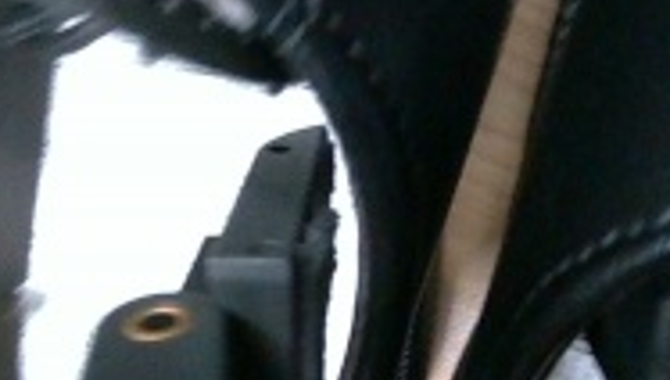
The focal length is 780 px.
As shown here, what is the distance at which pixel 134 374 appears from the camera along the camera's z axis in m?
0.06

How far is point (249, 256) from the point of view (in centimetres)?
7.3

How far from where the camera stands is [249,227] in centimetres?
7.8

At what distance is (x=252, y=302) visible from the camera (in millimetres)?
74

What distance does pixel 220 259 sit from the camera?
0.07 m

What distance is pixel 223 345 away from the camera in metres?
0.07

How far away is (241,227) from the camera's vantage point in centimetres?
7.8

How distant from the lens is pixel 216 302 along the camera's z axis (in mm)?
73
